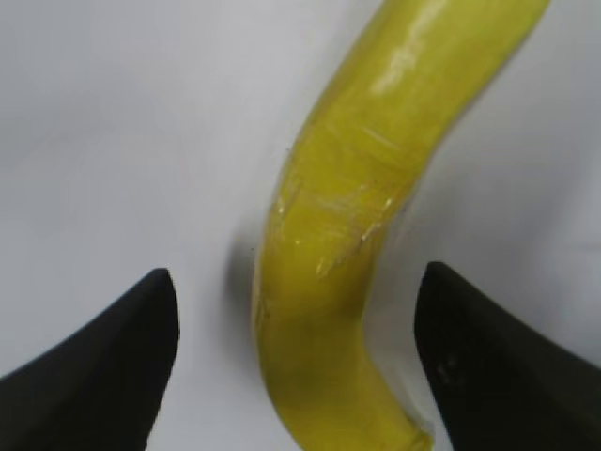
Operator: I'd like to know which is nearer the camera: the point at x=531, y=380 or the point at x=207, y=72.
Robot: the point at x=531, y=380
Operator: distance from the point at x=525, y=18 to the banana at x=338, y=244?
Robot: 8.1 cm
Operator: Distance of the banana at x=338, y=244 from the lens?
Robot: 13.9 cm
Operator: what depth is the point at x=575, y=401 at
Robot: 6.4 cm
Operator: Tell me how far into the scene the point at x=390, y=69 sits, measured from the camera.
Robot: 12.7 cm
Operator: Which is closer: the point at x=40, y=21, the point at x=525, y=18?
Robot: the point at x=525, y=18
